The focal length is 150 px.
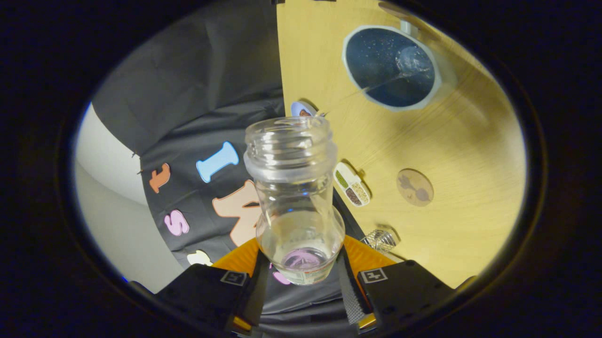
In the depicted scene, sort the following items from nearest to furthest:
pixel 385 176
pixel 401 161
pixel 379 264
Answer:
pixel 379 264, pixel 401 161, pixel 385 176

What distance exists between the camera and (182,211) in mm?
780

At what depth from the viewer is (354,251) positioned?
0.322 feet

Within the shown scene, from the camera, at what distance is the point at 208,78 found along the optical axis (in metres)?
0.709

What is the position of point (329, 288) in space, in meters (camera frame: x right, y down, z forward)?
(0.135, 0.727, 0.628)

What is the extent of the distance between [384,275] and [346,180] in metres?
0.413

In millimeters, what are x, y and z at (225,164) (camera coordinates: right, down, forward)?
(-471, -74, 823)

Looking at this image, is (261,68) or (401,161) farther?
(261,68)

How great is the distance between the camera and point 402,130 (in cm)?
20.1

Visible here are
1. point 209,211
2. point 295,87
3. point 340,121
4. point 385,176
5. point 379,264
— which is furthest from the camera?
point 209,211

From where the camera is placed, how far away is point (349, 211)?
0.707 metres

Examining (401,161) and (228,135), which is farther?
(228,135)

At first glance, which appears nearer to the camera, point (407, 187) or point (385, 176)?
point (407, 187)

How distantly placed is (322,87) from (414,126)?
0.246 meters

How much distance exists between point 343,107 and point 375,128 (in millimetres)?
96

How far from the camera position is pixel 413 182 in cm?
23.2

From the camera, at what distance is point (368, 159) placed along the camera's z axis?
13.01 inches

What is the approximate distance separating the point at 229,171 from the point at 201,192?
259 mm

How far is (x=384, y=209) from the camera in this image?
364 mm

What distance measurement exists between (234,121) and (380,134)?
3.120 ft

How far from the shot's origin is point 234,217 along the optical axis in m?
0.744

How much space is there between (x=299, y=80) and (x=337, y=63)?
19.6 centimetres

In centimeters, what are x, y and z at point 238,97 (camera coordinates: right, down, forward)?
(-49.3, -65.9, 92.6)
